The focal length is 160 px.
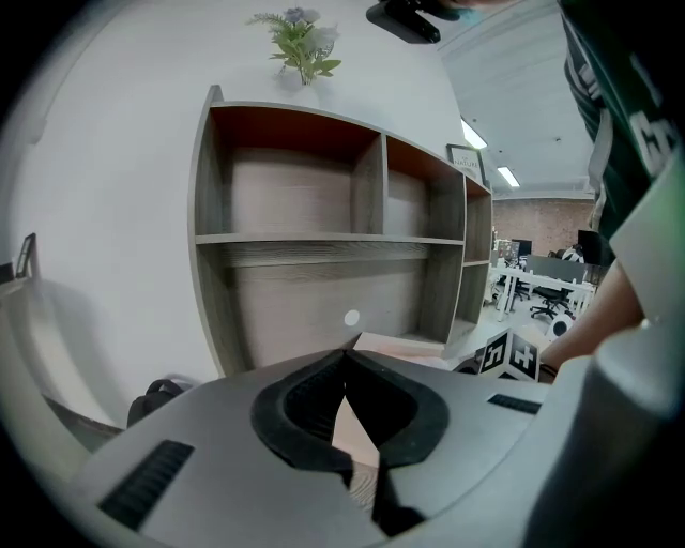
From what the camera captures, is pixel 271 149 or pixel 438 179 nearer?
pixel 271 149

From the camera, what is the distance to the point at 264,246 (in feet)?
1.057

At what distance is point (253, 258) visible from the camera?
32.0 cm

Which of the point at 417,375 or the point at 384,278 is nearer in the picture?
the point at 417,375

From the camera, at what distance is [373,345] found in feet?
1.362

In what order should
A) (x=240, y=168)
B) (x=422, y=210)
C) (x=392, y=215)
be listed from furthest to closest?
(x=422, y=210)
(x=392, y=215)
(x=240, y=168)

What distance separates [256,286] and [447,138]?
94.1 cm

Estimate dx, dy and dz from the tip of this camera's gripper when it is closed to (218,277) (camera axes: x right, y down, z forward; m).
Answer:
(-0.251, -0.040, 0.155)

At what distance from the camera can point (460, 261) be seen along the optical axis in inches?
17.35

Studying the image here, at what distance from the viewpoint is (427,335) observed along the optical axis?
55.1 cm

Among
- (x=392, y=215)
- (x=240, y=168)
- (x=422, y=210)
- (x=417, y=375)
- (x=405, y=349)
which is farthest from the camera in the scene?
(x=422, y=210)

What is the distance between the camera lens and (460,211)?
1.379 feet

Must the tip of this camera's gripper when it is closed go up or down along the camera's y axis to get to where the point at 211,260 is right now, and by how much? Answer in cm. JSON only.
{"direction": "up", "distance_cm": 7.1}

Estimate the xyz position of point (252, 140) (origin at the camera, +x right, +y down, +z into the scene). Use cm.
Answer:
(-19.4, -27.2, 25.4)

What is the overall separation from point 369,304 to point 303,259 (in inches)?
9.62

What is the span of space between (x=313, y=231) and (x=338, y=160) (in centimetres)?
20.1

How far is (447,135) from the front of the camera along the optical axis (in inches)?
20.94

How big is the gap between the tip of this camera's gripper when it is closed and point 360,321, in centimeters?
38.6

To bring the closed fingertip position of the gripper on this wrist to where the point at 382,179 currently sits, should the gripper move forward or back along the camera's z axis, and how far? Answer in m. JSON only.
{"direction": "forward", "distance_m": 0.170}

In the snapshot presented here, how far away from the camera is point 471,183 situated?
1.472ft

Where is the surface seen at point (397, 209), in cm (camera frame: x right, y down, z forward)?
(16.1, -19.0, 46.5)

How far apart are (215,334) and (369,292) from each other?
1.276 feet

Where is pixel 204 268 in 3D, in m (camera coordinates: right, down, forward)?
(-0.218, -0.005, 0.205)

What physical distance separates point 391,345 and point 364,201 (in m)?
0.382

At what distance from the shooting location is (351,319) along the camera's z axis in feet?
1.527

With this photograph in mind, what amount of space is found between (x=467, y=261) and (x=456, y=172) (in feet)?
0.956

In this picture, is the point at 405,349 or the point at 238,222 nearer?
the point at 238,222
